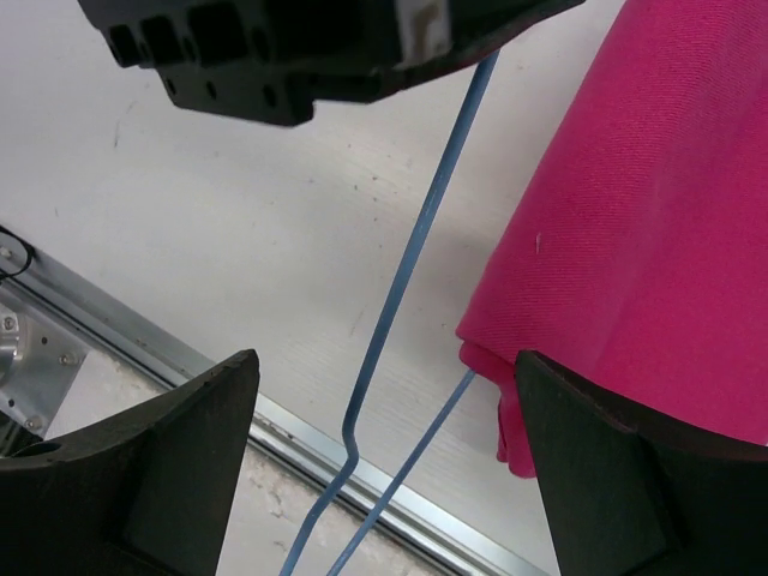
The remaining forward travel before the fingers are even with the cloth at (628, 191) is 8 cm.
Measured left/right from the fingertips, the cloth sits 11 cm right.
